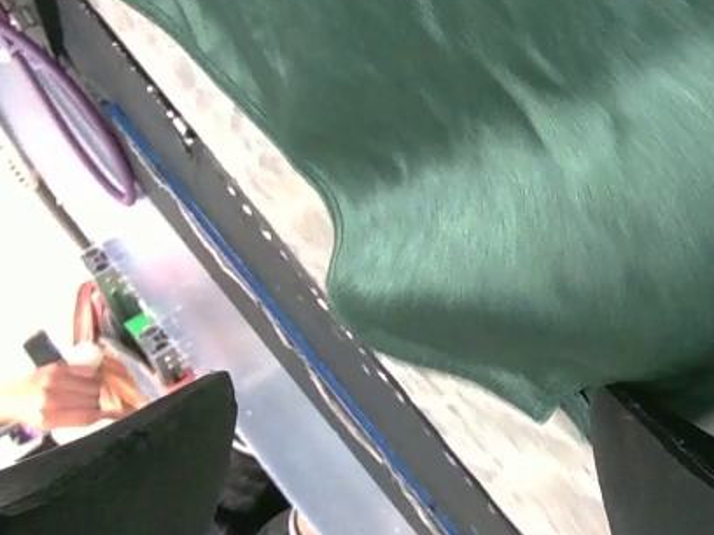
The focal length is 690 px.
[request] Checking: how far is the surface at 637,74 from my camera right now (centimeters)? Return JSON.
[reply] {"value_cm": 10.2}
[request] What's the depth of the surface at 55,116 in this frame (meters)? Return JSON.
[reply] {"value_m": 0.507}
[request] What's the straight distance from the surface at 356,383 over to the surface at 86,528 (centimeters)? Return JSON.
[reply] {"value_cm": 22.2}
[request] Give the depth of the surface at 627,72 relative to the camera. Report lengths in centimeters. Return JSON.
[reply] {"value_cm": 10.4}
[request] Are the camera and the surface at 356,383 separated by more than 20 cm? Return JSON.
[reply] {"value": true}
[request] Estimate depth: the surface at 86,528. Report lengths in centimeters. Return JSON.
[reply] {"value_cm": 8.9}
